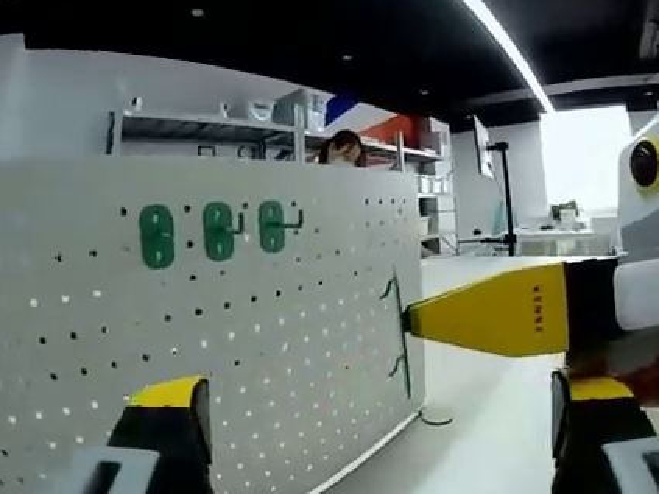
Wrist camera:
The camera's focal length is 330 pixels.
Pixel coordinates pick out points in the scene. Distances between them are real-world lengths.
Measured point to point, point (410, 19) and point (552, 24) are 61.3 in apart.
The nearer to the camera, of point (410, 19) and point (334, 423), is point (334, 423).
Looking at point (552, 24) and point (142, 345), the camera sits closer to point (142, 345).
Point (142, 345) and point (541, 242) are 149.6 in apart.
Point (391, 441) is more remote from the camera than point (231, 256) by 6.0 in.
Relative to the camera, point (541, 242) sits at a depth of 122.1 in.
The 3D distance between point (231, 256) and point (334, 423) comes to 8.8 in.
